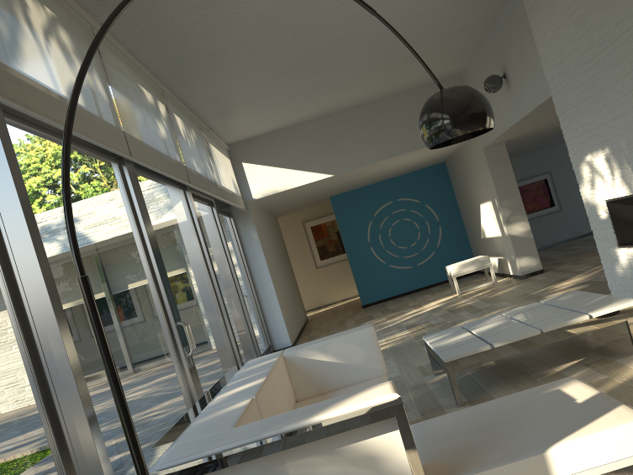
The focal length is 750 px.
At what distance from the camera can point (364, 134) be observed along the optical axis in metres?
10.7

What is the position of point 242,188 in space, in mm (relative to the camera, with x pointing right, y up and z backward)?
(-1051, 692, -10692)

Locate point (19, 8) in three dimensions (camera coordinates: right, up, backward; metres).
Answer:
(-1.42, 1.09, -3.66)

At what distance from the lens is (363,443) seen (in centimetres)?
213

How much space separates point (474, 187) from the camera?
12.0m

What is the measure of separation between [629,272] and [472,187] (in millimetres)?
6271

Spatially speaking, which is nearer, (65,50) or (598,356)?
(65,50)

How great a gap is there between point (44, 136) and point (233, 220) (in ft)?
22.8

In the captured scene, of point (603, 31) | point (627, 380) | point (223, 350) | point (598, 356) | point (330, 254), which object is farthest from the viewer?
point (330, 254)

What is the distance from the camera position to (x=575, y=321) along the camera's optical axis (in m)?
4.41

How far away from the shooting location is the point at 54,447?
9.59 feet

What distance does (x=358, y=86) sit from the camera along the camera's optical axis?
9413mm

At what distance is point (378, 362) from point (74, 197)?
182 cm

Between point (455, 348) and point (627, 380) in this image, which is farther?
point (455, 348)

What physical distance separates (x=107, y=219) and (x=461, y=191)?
9.76 meters

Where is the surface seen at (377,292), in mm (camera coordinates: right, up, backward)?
(1144, -1049, -14016)

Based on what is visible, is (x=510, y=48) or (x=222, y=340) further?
(x=510, y=48)

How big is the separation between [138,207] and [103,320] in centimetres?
133

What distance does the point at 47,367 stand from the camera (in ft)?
9.81

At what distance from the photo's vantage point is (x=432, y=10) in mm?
7109

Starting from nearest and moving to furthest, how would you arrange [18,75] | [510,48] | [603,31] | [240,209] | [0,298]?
1. [0,298]
2. [18,75]
3. [603,31]
4. [510,48]
5. [240,209]

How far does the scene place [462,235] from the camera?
45.9 feet

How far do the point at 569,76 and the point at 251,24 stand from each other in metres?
2.60
